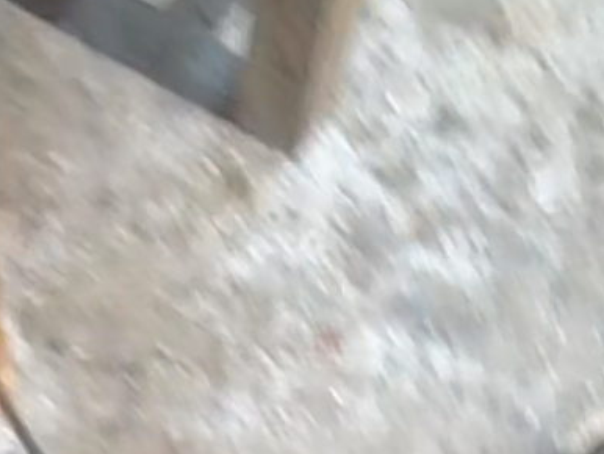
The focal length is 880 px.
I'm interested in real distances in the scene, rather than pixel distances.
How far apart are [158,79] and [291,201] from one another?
0.16m

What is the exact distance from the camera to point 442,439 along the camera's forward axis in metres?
0.64

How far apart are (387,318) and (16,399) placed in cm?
28.2

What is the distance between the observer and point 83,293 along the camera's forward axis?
0.66 metres

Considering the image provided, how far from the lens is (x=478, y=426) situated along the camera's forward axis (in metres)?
0.65

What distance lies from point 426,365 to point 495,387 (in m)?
0.05

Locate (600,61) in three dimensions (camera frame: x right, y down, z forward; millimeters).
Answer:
(261, -145, 797)

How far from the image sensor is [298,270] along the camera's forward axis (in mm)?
681

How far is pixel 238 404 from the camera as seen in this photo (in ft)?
2.10

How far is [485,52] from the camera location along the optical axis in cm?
78.7

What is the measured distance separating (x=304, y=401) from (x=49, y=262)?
22.2 centimetres

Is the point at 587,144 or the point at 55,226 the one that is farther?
the point at 587,144

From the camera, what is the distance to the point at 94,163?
2.314 feet

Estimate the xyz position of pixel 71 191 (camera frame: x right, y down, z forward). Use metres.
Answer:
(-0.184, -0.028, 0.693)

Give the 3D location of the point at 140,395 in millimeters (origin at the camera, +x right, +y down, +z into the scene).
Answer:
(-118, 123, 634)

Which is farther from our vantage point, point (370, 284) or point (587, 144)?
point (587, 144)

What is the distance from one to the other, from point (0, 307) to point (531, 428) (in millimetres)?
405

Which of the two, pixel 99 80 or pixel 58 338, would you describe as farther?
pixel 99 80

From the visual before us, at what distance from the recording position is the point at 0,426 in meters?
0.62

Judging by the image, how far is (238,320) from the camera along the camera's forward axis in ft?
2.18

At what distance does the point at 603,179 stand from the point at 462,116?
0.13 metres
